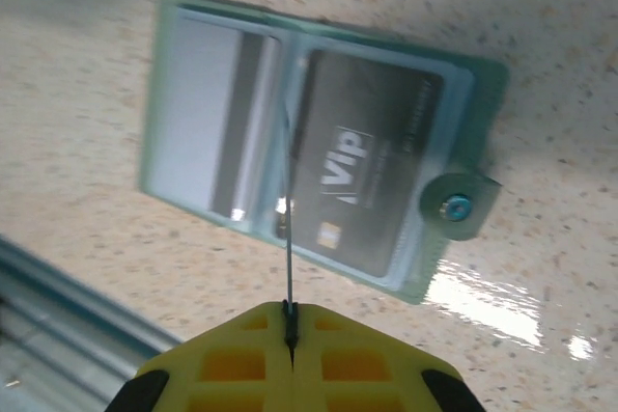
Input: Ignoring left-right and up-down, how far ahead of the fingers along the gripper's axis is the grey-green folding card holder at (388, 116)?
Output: 3.3 inches.
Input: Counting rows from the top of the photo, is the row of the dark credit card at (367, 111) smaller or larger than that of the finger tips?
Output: Smaller.
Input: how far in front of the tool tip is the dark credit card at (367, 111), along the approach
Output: 3.4 inches.
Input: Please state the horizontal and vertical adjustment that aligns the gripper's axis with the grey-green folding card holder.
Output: Right by 1.5 inches, up by 0.9 inches.
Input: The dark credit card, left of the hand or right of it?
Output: Right.
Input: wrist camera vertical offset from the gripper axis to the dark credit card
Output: Up by 0.9 inches.
